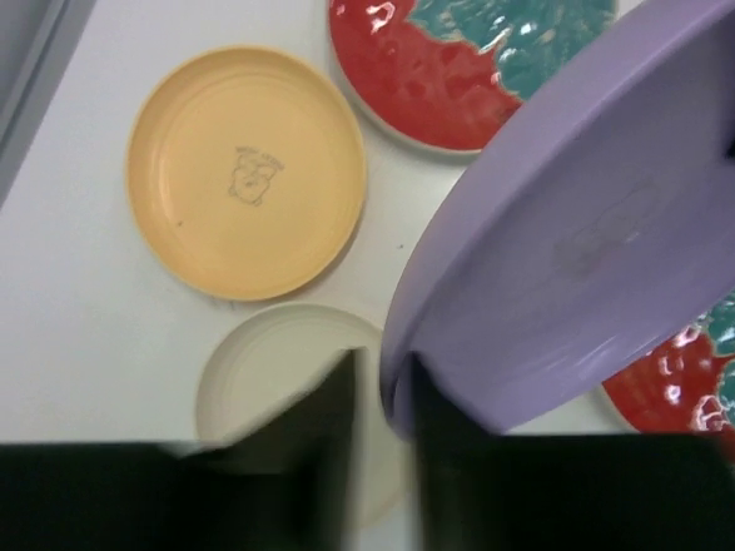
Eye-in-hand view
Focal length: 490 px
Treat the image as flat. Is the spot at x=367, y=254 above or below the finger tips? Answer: Above.
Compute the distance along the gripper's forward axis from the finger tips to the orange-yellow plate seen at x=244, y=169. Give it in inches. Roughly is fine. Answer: 10 inches.
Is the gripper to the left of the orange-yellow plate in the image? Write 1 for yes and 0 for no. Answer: 0
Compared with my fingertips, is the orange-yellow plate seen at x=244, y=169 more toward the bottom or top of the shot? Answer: Top.
